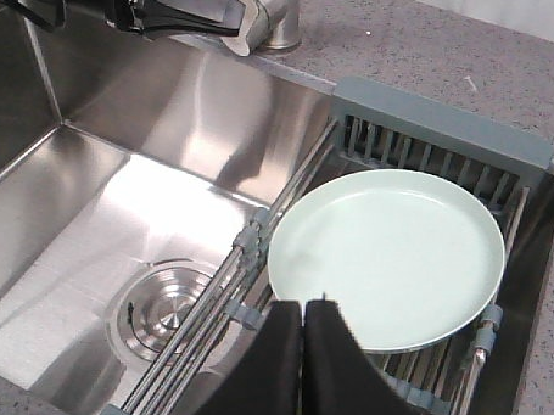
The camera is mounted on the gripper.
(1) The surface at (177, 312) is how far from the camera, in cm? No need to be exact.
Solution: 62 cm
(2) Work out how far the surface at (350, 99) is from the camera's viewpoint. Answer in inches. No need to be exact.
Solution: 21 in
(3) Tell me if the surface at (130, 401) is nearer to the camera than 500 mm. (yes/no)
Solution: yes
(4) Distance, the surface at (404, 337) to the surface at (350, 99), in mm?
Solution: 214 mm
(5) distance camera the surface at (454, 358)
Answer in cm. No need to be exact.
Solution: 44 cm
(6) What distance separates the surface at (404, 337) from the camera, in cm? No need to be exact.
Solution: 42 cm
